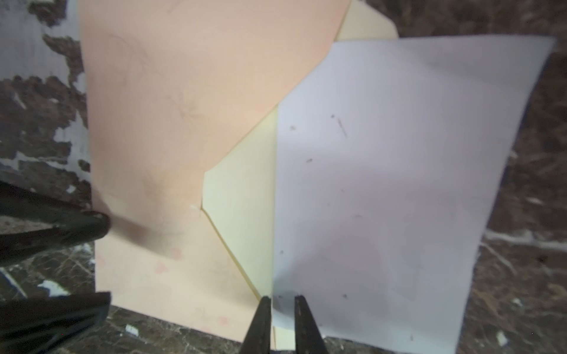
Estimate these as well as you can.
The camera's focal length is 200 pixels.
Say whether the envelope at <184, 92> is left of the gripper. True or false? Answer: True.
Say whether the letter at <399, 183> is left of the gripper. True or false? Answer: False.
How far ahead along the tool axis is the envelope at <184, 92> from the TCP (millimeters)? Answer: 31 mm forward.
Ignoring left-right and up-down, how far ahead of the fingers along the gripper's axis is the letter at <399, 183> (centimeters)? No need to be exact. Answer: Roughly 1 cm ahead of the tips.
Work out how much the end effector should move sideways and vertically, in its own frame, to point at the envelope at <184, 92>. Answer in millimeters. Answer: Move 41 mm left and 80 mm up.
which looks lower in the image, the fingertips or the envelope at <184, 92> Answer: In the image, the fingertips appear lower than the envelope at <184, 92>.
